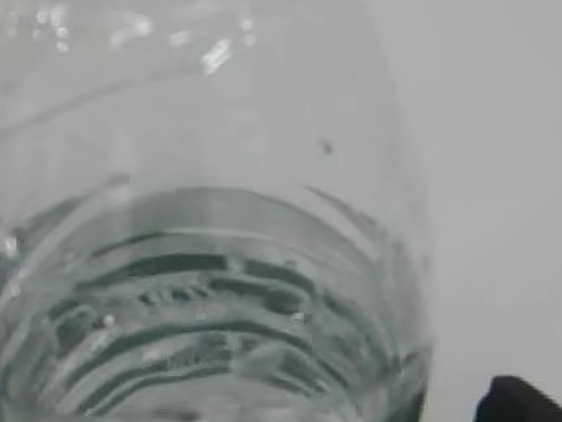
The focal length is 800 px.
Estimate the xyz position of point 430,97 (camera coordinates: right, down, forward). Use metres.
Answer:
(0.062, -0.047, 0.340)

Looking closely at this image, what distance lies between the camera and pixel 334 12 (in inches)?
16.06

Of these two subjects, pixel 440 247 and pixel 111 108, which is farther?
pixel 111 108

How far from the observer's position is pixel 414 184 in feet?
0.959

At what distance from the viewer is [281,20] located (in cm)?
40.0

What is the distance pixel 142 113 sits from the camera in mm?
336

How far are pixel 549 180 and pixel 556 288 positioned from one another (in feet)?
0.185

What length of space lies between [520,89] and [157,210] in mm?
163

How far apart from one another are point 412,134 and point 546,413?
21.8 cm

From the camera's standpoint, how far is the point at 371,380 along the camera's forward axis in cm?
21.7

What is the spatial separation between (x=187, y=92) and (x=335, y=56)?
0.072 meters

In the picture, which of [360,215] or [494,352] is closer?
[494,352]

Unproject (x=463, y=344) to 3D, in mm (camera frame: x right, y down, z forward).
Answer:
(52, 38, 231)

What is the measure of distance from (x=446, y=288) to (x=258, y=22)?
0.201 meters

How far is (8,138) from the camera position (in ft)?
1.059

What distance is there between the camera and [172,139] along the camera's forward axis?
32.0 cm

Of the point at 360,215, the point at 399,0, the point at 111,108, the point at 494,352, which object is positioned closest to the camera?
the point at 494,352

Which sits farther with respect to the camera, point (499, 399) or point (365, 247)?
point (365, 247)

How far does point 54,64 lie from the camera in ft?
1.219

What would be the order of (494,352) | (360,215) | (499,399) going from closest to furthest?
(499,399) → (494,352) → (360,215)

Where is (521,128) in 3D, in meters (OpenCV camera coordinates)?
(0.093, -0.032, 0.319)

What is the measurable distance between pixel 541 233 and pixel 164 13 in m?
0.228

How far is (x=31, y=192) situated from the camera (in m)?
0.293
